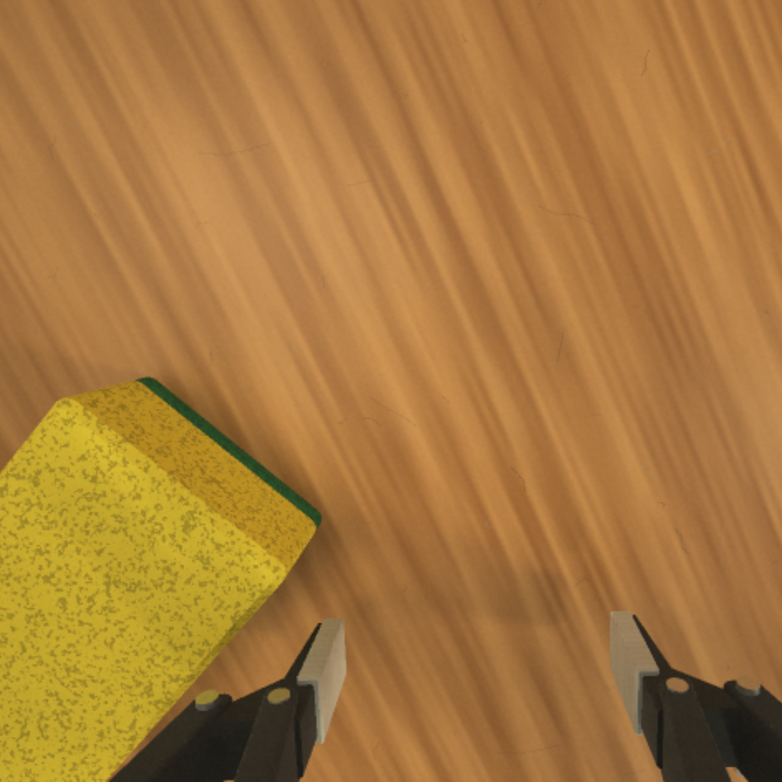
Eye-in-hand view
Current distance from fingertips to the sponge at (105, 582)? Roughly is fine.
9 cm
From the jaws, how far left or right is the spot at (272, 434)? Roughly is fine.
Left 6 cm
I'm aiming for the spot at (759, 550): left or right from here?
Right
